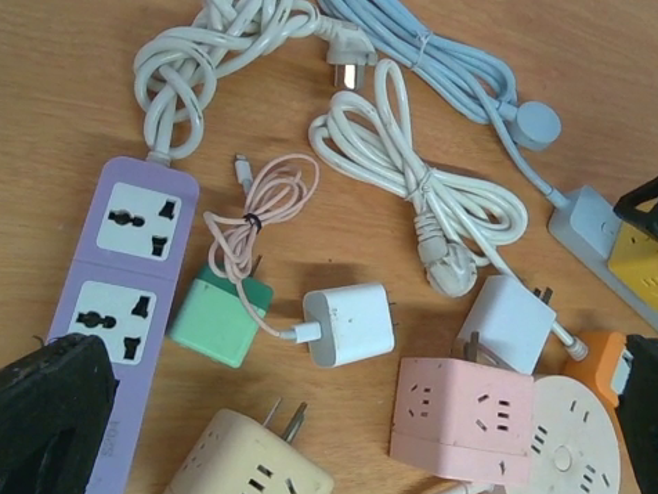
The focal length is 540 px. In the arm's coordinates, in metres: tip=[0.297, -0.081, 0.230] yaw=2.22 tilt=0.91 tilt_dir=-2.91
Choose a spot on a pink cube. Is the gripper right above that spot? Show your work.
Pink cube: pixel (463, 414)
Where the gripper would land: (168, 370)
Error right in the image ≈ 0.143 m
Error up in the image ≈ -0.020 m
Image right, in the arm's axes = (cos(yaw), sin(yaw)) = (cos(2.22), sin(2.22)) = (-0.605, 0.797)
Image up, in the arm's axes = (-sin(yaw), cos(yaw)) = (-0.797, -0.605)
Move = error right · image right + error up · image up = 0.143 · (-0.605, 0.797) + (-0.020) · (-0.797, -0.605) = (-0.071, 0.126) m
Target = tip + move = (0.297, -0.081) + (-0.071, 0.126) = (0.226, 0.045) m
Length of the move = √((-0.071)² + 0.126²) = 0.145 m
Lined up (within 0.02 m)? 0.145 ≥ 0.02, so no
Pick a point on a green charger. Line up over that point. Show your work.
Green charger: pixel (214, 325)
Where the gripper would land: (168, 370)
Error right in the image ≈ 0.016 m
Error up in the image ≈ 0.022 m
Image right, in the arm's axes = (cos(yaw), sin(yaw)) = (cos(2.22), sin(2.22)) = (-0.605, 0.797)
Image up, in the arm's axes = (-sin(yaw), cos(yaw)) = (-0.797, -0.605)
Move = error right · image right + error up · image up = 0.016 · (-0.605, 0.797) + 0.022 · (-0.797, -0.605) = (-0.027, -0.001) m
Target = tip + move = (0.297, -0.081) + (-0.027, -0.001) = (0.270, -0.082) m
Length of the move = √((-0.027)² + (-0.001)²) = 0.027 m
Lined up already (within 0.02 m)? 0.027 ≥ 0.02, so no
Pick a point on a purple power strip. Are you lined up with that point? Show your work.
Purple power strip: pixel (119, 289)
Where the gripper would land: (168, 370)
Error right in the image ≈ -0.031 m
Error up in the image ≈ 0.035 m
Image right, in the arm's axes = (cos(yaw), sin(yaw)) = (cos(2.22), sin(2.22)) = (-0.605, 0.797)
Image up, in the arm's axes = (-sin(yaw), cos(yaw)) = (-0.797, -0.605)
Move = error right · image right + error up · image up = -0.031 · (-0.605, 0.797) + 0.035 · (-0.797, -0.605) = (-0.009, -0.046) m
Target = tip + move = (0.297, -0.081) + (-0.009, -0.046) = (0.288, -0.127) m
Length of the move = √((-0.009)² + (-0.046)²) = 0.047 m
Lined up (within 0.02 m)? 0.047 ≥ 0.02, so no
